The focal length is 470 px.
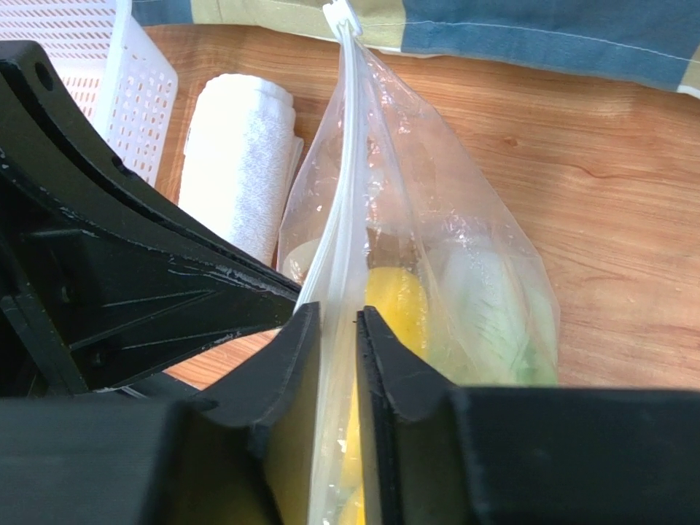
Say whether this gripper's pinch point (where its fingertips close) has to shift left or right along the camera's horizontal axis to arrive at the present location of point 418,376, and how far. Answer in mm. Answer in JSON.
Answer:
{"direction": "right", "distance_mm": 17}

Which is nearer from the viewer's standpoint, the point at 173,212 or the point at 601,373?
the point at 173,212

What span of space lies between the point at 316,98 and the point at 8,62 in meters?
0.30

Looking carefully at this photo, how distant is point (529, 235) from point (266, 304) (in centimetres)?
21.9

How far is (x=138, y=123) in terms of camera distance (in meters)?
0.39

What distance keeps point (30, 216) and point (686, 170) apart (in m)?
0.34

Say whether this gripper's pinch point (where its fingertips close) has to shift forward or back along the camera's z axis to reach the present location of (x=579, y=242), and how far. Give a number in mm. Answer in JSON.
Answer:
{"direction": "forward", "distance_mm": 163}

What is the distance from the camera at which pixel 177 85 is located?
45.6 centimetres

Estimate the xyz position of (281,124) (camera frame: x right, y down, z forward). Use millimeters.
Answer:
(-53, -107, 361)

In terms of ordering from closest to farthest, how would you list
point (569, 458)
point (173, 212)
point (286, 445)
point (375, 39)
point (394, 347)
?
point (569, 458), point (286, 445), point (394, 347), point (173, 212), point (375, 39)

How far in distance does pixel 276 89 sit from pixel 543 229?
0.22 m

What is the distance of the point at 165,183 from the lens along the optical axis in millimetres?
453

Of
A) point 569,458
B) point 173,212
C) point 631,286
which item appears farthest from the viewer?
point 631,286

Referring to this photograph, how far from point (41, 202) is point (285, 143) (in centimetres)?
26.6

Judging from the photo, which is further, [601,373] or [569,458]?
[601,373]

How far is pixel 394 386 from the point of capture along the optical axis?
3.22 inches

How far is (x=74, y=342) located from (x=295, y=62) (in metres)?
0.34

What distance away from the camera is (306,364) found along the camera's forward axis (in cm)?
9.9

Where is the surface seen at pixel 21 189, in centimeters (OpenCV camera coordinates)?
(-7.7, -1.7, 10.7)

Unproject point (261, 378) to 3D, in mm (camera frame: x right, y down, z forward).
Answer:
(-16, 21, 86)

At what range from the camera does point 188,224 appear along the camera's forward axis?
0.510 feet

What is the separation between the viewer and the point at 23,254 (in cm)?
11.9

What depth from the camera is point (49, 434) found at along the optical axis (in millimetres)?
32

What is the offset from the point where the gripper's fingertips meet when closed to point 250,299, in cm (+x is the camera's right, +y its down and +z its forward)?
(-3.1, -0.4, 1.6)

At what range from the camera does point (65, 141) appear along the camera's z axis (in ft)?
0.42

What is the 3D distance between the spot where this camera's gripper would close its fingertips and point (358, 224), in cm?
3.8

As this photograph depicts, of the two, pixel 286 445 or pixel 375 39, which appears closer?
pixel 286 445
